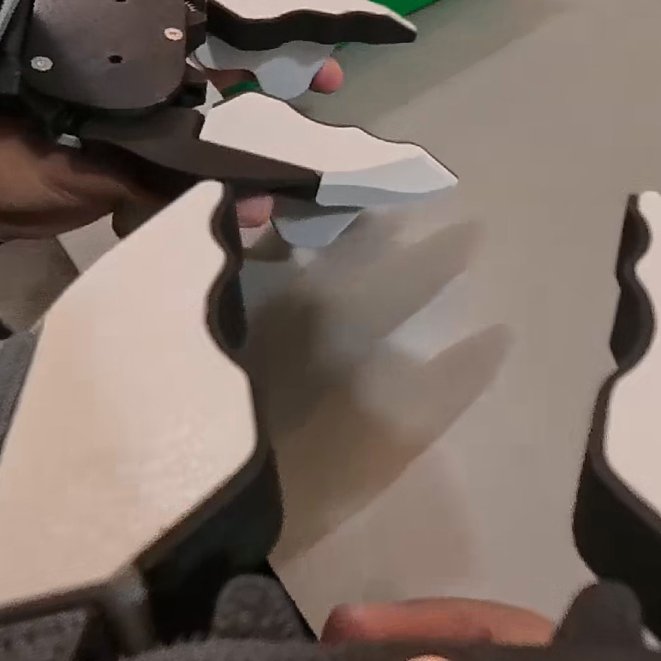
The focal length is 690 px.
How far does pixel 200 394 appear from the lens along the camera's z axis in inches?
3.38

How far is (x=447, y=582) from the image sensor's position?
205 mm

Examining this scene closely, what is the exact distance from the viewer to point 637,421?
0.251 ft

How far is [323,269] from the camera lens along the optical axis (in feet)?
1.00
